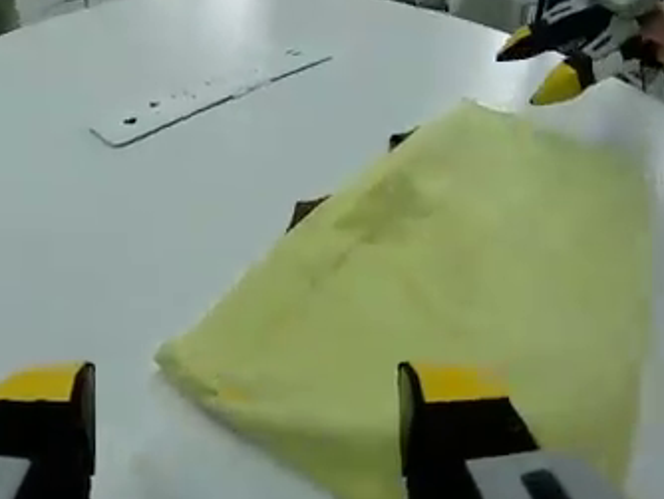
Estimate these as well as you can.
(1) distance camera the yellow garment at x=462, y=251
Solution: about 24.3 centimeters
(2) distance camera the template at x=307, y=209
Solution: about 25.6 centimeters
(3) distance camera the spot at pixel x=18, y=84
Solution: about 37.2 centimeters
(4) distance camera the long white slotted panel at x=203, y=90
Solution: about 37.6 centimeters
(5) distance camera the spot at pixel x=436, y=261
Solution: about 23.4 centimeters
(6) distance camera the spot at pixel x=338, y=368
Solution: about 17.8 centimeters
